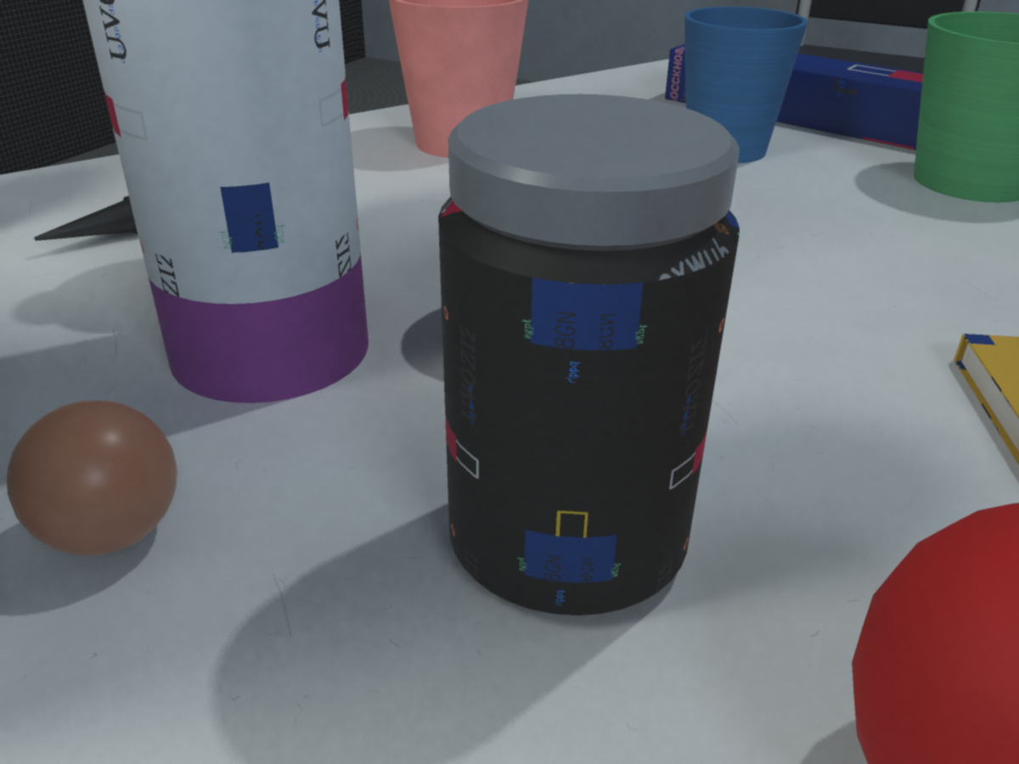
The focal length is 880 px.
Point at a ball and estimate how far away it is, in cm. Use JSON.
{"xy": [92, 477], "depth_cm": 22.5}
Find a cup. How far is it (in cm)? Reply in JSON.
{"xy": [740, 70], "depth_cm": 49.9}
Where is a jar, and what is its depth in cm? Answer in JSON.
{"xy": [582, 341], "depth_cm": 18.1}
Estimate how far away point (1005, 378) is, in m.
0.310
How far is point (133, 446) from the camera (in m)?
0.234
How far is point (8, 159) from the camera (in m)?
2.690
